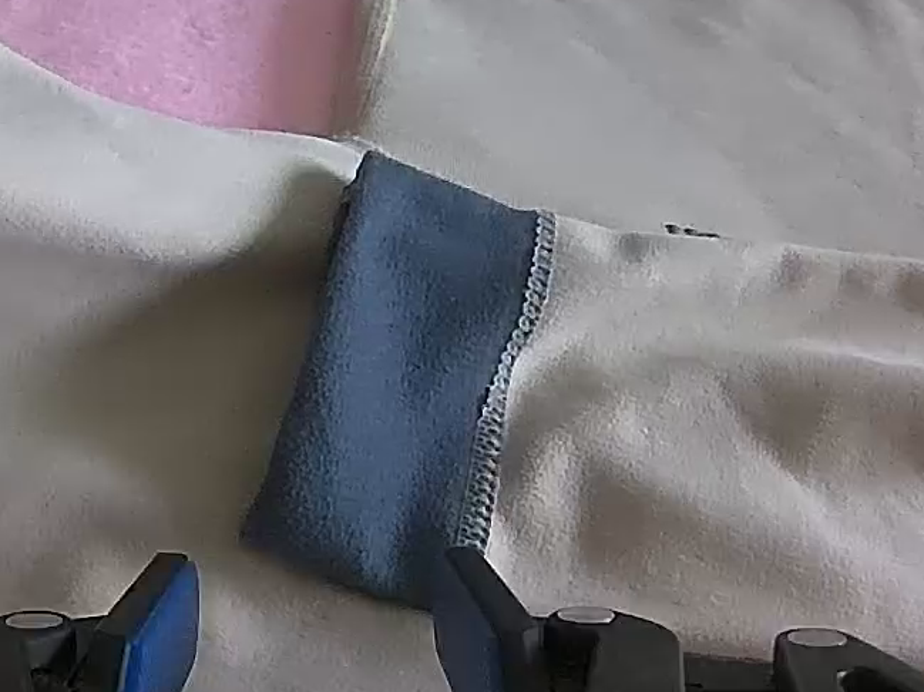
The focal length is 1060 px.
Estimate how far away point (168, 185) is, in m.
0.21
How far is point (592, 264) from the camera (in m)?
0.22
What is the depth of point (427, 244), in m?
0.21
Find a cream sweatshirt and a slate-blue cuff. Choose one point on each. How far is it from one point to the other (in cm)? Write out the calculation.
Cream sweatshirt: pixel (806, 3), depth ≈ 32.8 cm
Slate-blue cuff: pixel (393, 373), depth ≈ 20.0 cm
Difference in the image plane ≈ 19.6 cm
Depth difference = 32.8 − 20.0 = 12.8 cm
Straight-line distance = √(difference in the image plane² + depth difference²) = √(19.6² + 12.8²) = 23.4 cm
